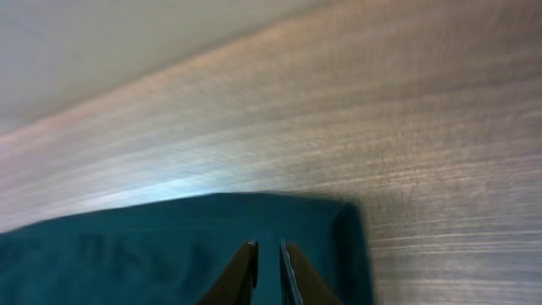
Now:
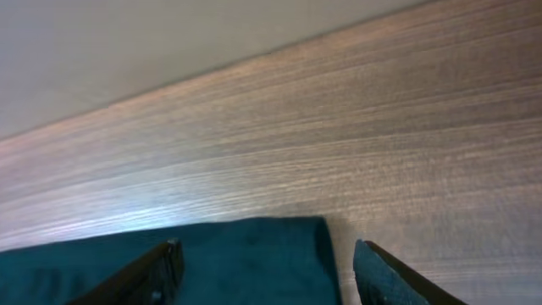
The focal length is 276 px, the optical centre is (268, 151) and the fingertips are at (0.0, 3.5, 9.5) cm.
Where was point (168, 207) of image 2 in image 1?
[198, 177]
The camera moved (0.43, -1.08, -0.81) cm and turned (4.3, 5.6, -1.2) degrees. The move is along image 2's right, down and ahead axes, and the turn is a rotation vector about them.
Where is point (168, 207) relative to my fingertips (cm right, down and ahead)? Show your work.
In image 1: (198, 177)
Lens distortion: small
Corrected for the turn = (198, 177) rotated by (-4.3, -5.6, 1.2) degrees = (167, 197)
Shift in y = 197 - 207 = -10 px
Pixels from centre = 197 - 151 = 46 px
Depth = (focal length * move down - pixels from centre * move ahead) / shift = (276 * (-1.08) - 46 * (-0.81)) / (-10) = (-298.08 - (-37.26)) / (-10) = -260.82 / (-10) = 26.1 cm
Right of the camera = (x - centre x) * depth / focal length = (168 - 268) * 26.1 / 276 = -9.5 cm
Down from the camera = (y - centre y) * depth / focal length = (207 - 151) * 26.1 / 276 = 5.3 cm
Offset = (right, down, depth) - fingertips = (-9.5, 5.3, 26.1) - (0.0, 3.5, 9.5) = (-9.5, 1.8, 16.6) cm
If I closed now, would that point be between the fingertips? no
